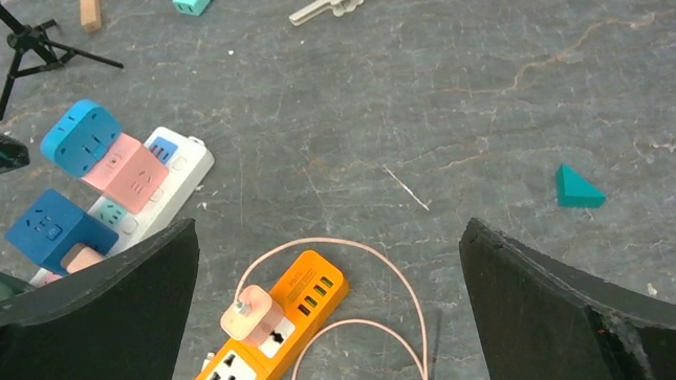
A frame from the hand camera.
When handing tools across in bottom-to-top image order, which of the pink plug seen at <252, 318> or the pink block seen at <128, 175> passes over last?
the pink block
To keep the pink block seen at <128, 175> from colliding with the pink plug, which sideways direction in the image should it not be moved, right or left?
right
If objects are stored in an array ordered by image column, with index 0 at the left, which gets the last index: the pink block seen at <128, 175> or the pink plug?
the pink plug
